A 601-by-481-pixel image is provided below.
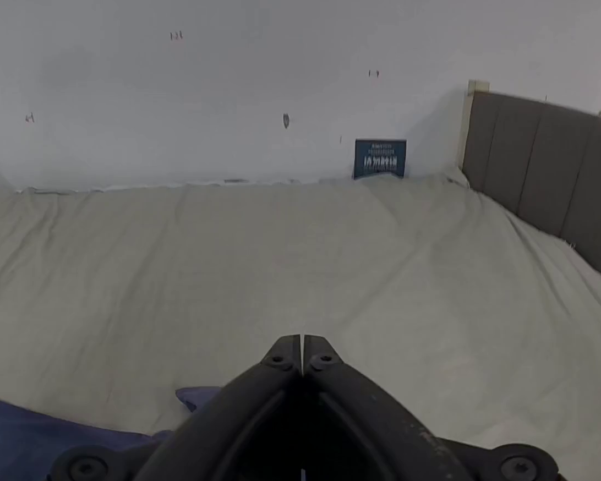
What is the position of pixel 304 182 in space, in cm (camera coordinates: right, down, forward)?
(1.1, -18.9, 100.8)

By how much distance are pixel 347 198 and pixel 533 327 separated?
537mm

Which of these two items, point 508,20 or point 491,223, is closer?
point 491,223

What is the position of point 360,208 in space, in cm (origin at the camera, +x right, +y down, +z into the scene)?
(14.4, -7.4, 73.6)

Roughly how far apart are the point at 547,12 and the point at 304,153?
3.698 feet

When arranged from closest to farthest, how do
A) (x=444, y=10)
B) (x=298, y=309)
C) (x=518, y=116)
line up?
(x=298, y=309) < (x=518, y=116) < (x=444, y=10)

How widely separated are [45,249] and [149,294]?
0.332 meters

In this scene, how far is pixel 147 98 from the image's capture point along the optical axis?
0.846 metres

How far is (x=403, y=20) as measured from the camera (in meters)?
0.770

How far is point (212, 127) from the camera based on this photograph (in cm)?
91.0

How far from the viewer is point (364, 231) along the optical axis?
2.078ft

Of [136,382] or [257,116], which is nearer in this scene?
[136,382]

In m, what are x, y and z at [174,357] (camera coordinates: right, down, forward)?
(-0.156, 0.149, 0.355)

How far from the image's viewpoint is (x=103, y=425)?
261mm

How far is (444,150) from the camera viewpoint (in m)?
0.987

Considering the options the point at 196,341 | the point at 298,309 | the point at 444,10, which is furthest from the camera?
the point at 444,10

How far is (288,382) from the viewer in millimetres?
84

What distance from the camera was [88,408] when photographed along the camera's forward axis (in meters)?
0.274

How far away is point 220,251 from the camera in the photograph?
0.572 metres

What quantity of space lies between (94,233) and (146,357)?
408 millimetres

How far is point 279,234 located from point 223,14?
26.98 inches

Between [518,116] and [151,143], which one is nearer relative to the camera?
[518,116]

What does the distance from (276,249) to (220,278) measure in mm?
125
